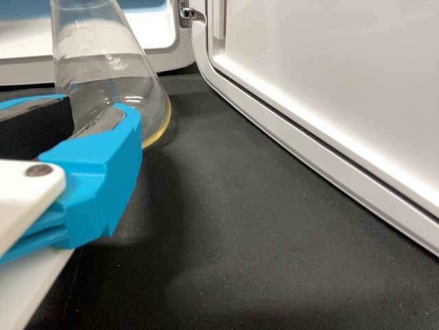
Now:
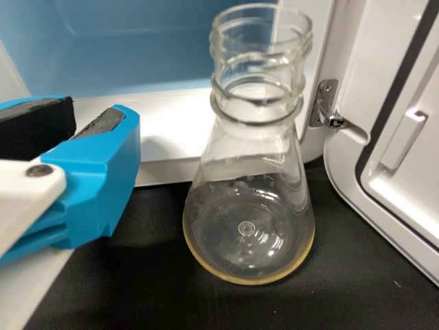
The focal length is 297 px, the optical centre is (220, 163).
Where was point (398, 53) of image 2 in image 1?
out of view
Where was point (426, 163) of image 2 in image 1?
[235, 28]
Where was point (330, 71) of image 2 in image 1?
out of view
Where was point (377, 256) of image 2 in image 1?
[220, 113]
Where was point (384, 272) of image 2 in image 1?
[221, 120]
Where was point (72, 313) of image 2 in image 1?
out of view
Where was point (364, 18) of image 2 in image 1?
out of view
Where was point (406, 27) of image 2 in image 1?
out of view
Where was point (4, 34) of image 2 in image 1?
out of view
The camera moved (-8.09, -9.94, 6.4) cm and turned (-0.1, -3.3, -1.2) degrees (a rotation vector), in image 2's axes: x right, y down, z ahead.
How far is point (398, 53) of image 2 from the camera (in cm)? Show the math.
Same point in image 1: out of view, so can't triangulate
Depth ≈ 14.1 cm
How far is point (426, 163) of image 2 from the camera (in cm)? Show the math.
Same point in image 1: (235, 28)
Lens distortion: small
With the camera's turn undone = (235, 28) rotated by (0.1, 3.3, 1.2) degrees = (255, 27)
Shift in x = 255 − 426 = -171 px
Pixels from centre = 255 − 220 = 35 px
Depth = (focal length × move right − pixels from centre × move ahead) ÷ shift = (297 × (-8.09) − 35 × 6.4) ÷ (-171) = (-2402.73 − 224) ÷ (-171) = -2626.73 ÷ (-171) = 15.4 cm
